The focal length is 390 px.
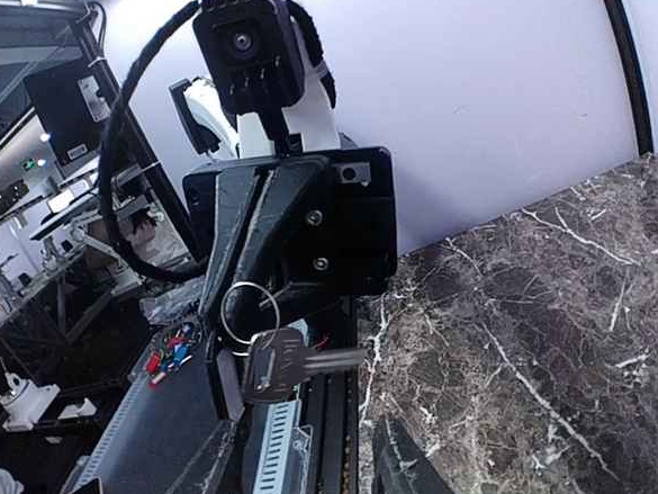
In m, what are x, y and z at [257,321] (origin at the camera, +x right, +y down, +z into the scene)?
(-0.022, 0.023, 0.118)

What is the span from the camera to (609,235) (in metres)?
0.49

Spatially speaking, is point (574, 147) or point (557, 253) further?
point (574, 147)

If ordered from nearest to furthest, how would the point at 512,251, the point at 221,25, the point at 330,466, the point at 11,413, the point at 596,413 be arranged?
the point at 221,25
the point at 596,413
the point at 330,466
the point at 512,251
the point at 11,413

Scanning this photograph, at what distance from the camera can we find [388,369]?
488 millimetres

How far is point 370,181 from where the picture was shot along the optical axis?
0.575ft

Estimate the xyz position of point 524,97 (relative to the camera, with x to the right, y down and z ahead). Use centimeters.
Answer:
(38.5, -28.8, 64.9)

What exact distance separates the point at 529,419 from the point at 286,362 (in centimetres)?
33.8

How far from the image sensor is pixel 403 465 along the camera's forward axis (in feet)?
0.23

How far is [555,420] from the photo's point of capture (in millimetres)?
312

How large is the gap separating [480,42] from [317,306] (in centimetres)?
66.8

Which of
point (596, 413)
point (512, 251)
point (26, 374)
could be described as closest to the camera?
point (596, 413)

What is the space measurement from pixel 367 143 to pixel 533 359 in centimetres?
47.5

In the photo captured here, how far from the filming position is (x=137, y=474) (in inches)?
18.13

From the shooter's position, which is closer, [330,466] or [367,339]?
[330,466]

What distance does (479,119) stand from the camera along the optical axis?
67.2 centimetres

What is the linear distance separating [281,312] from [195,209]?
7.5cm

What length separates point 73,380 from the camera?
2.68 meters

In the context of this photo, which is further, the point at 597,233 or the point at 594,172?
the point at 594,172

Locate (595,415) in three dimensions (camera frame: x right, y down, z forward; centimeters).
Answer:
(26.1, 16.3, 29.0)

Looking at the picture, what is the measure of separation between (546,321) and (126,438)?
0.68 metres

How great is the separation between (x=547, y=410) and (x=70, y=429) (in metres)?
0.84

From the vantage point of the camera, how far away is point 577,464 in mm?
260
